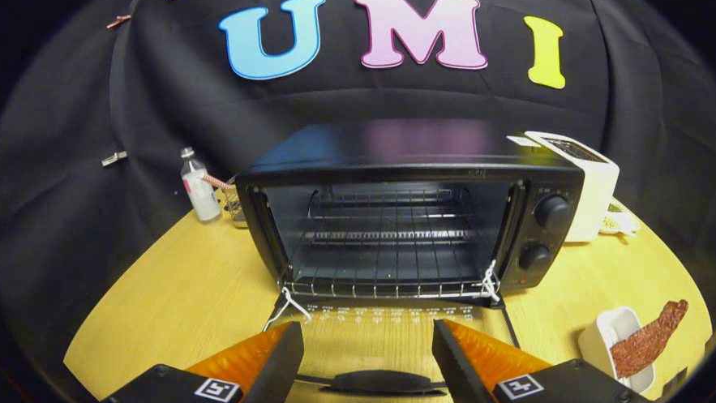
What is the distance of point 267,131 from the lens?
758mm

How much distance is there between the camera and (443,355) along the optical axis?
0.363 ft

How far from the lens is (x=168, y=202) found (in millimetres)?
777

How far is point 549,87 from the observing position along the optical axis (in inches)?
23.79

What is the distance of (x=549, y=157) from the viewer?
8.24 inches

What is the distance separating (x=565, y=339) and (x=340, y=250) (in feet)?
1.09

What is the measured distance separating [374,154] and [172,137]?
852 mm

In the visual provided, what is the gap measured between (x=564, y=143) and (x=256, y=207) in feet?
1.74

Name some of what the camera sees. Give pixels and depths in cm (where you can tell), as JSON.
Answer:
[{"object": "white appliance", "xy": [598, 189]}, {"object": "small white dish", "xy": [610, 335]}, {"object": "black toaster oven", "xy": [407, 216], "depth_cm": 39.4}, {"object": "yellow wooden table", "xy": [180, 298], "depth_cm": 31.7}, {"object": "small plastic bottle", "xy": [199, 187], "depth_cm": 47.5}, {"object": "little wire holder", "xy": [235, 207]}]

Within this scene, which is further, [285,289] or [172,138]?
[172,138]

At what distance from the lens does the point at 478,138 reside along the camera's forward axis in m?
0.27

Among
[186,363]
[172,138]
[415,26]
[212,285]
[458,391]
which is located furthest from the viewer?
[172,138]

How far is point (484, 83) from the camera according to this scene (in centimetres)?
63.5

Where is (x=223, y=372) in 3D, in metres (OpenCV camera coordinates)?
(-0.056, 0.078, 0.076)

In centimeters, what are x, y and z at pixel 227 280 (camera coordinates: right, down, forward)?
(-19.9, 13.4, 35.1)

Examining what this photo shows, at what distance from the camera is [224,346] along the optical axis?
243 mm

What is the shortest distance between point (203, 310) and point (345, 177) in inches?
11.60
